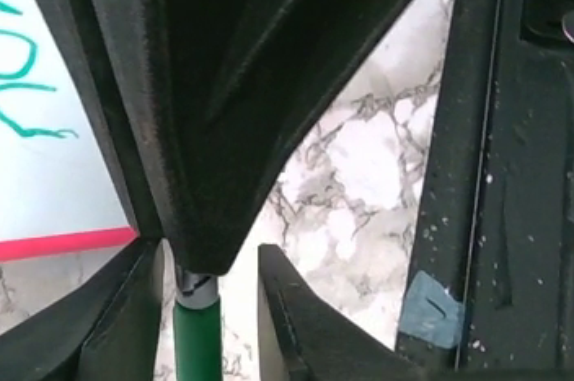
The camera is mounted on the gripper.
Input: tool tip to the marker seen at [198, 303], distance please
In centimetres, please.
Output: 1.2 centimetres
